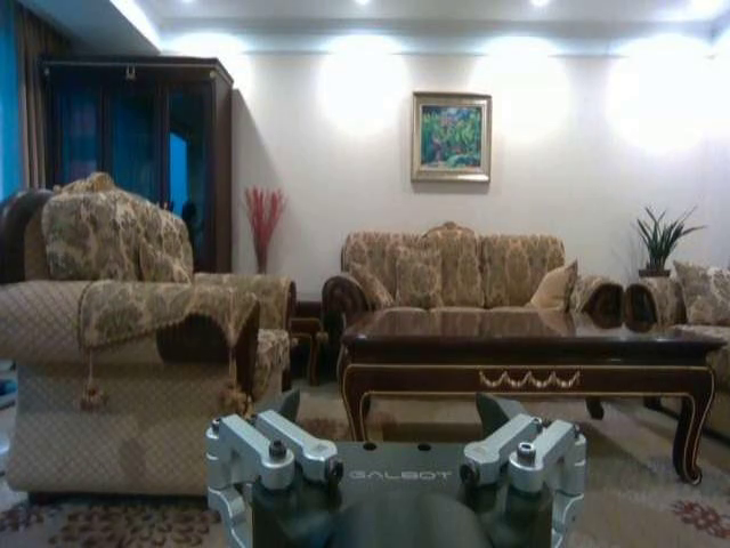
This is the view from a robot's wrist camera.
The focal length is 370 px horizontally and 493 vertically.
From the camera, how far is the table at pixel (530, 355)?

about 5.3 ft

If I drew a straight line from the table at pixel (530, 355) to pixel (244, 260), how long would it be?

about 9.3 ft

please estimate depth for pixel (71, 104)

about 10.6 ft

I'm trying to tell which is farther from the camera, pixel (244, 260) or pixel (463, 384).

pixel (244, 260)

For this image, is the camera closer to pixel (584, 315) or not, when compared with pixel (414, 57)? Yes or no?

yes

